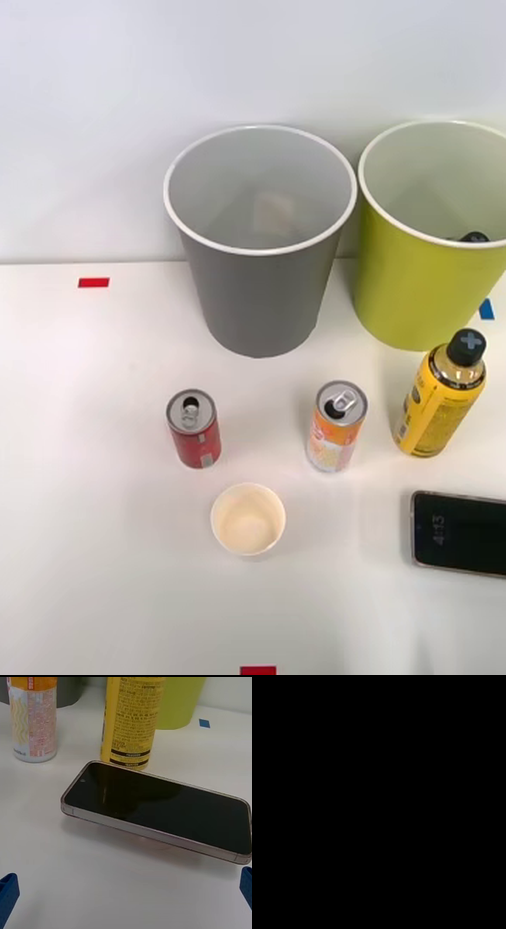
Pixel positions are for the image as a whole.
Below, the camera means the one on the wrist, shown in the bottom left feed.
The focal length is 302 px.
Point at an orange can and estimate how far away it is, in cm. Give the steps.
Position in the image: (32, 695)
Opposite edges: (9, 697), (56, 697)
Size in pixels = 56 - 9 = 47 px
Real size ≈ 4.9 cm
Distance from the camera = focal length × real size / size in pixels = 302 × 4.9 / 47 = 31.5 cm
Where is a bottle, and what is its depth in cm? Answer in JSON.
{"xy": [138, 677], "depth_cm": 30.3}
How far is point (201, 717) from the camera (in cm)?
57.7
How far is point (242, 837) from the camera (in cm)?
24.4
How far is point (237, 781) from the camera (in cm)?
39.6
